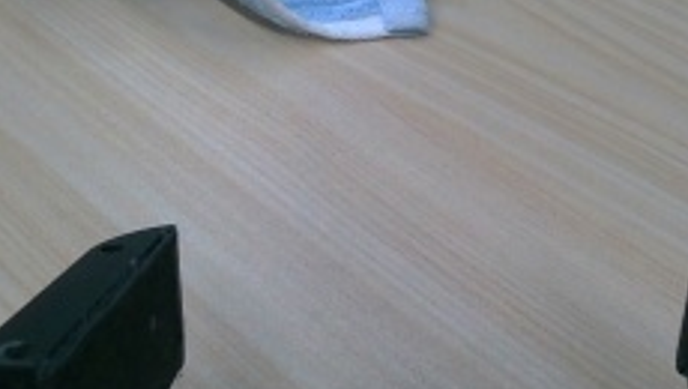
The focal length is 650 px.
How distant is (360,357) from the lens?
0.14m

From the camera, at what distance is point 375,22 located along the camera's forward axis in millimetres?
200

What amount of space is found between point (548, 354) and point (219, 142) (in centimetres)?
9.6

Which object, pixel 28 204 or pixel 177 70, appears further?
pixel 177 70

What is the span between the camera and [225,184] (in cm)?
16.3

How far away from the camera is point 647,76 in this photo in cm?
19.7

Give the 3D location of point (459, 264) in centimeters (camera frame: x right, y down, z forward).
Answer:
(2.7, 1.6, 15.1)

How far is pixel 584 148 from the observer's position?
17.6 cm

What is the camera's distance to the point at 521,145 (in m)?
0.18

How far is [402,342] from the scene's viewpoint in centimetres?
13.8

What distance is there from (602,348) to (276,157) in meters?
0.09

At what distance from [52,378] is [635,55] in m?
0.20

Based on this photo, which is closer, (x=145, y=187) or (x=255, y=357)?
(x=255, y=357)

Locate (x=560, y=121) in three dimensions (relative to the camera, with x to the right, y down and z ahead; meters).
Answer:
(0.062, -0.021, 0.183)

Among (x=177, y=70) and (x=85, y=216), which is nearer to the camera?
(x=85, y=216)

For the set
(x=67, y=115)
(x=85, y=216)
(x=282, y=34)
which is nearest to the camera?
(x=85, y=216)

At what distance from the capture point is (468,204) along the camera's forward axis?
162 millimetres

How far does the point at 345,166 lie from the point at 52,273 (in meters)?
0.07

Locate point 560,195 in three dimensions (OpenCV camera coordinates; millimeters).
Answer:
(56, 0, 165)

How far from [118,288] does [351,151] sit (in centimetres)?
10.2

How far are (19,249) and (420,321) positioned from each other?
91 mm

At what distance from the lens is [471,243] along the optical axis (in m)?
0.15

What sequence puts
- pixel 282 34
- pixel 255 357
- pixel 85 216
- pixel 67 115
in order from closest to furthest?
pixel 255 357
pixel 85 216
pixel 67 115
pixel 282 34
